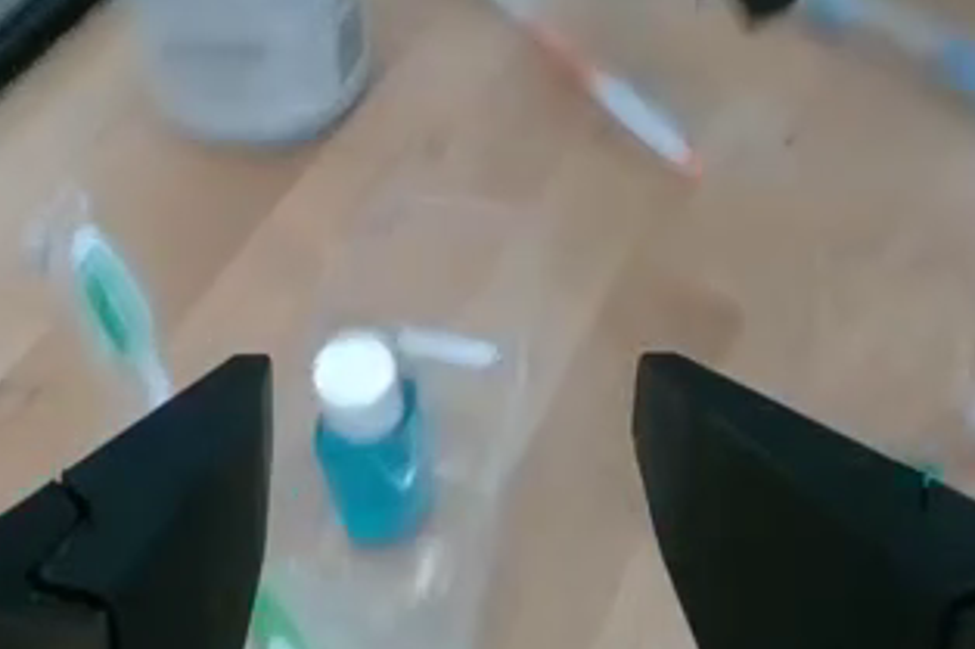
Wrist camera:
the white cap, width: about 0.8 in
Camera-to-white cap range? about 10.6 in
